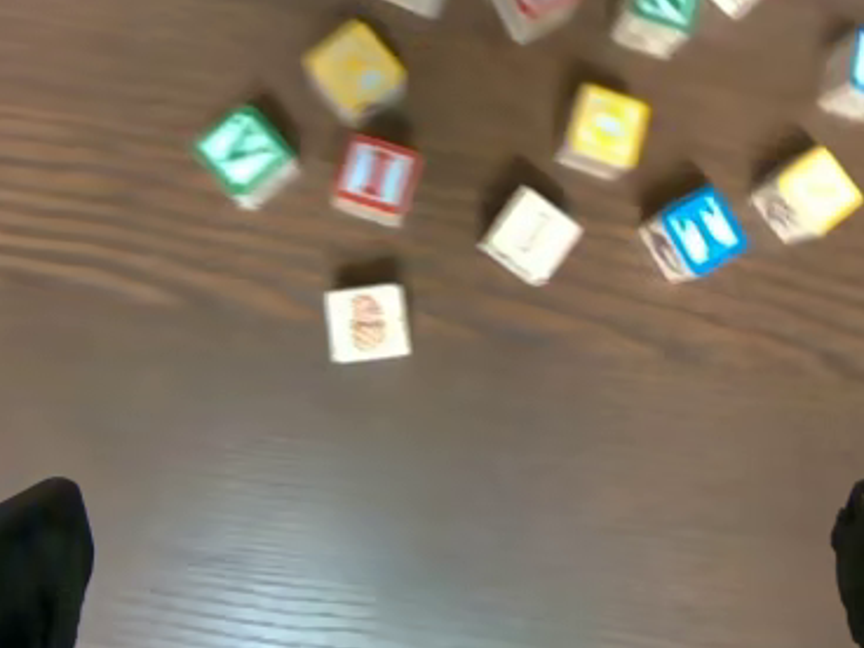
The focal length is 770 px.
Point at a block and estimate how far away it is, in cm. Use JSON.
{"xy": [531, 238], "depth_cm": 32.9}
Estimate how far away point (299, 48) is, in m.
0.361
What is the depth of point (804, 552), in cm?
35.6
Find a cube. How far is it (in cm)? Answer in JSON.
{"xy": [245, 151], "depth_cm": 32.2}
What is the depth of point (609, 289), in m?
0.361
